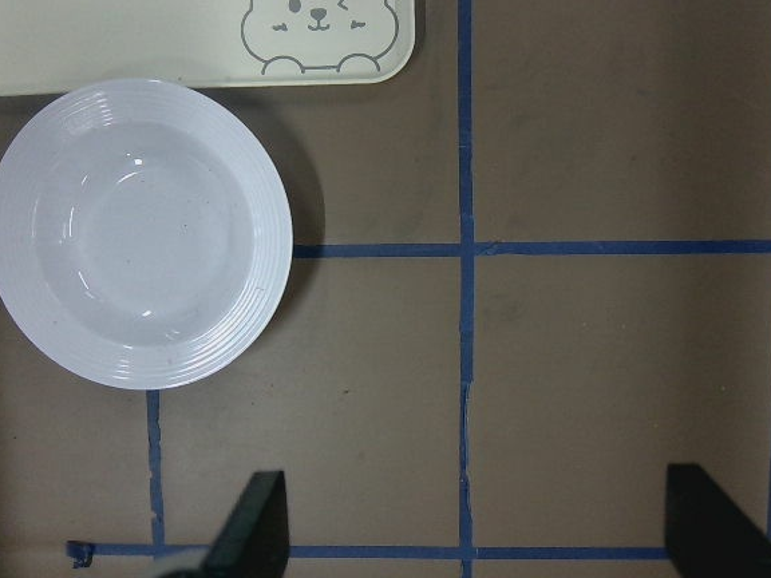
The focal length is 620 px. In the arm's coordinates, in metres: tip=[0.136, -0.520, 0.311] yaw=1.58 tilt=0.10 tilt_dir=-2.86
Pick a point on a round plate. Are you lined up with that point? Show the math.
Round plate: pixel (145, 220)
Going straight down, the gripper lands at: (454, 326)
Offset right in the picture ≈ -0.232 m
Offset up in the picture ≈ 0.088 m
Picture right, in the arm's axes = (cos(yaw), sin(yaw)) = (cos(1.58), sin(1.58)) = (-0.009, 1.000)
Picture up, in the arm's axes = (-sin(yaw), cos(yaw)) = (-1.000, -0.009)
Move = offset right * picture right + offset up * picture up = -0.232 * (-0.009, 1.000) + 0.088 * (-1.000, -0.009) = (-0.086, -0.233) m
New position = tip + move = (0.136, -0.520) + (-0.086, -0.233) = (0.050, -0.753) m
Length of the move = sqrt((-0.086)^2 + (-0.233)^2) = 0.248 m
Lined up (within 0.02 m)? 0.248 >= 0.02, so no
